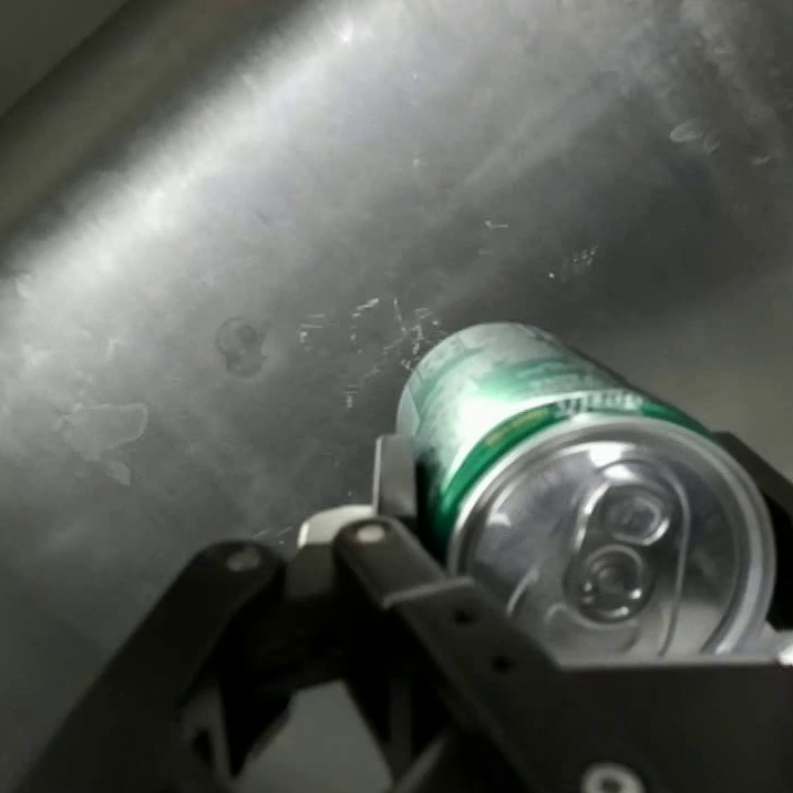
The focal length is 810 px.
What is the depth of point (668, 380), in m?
0.35
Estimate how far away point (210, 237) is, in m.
0.31
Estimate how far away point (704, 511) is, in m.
0.14
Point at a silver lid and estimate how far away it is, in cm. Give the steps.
Pixel: (610, 535)
Opposite edges: (451, 544), (769, 528)
Apparent size = √((769 - 451)² + (544 - 528)²) = 318 px
True size ≈ 5.4 cm
Depth = focal length × true size / apparent size = 810 × 5.4 / 318 = 13.8 cm
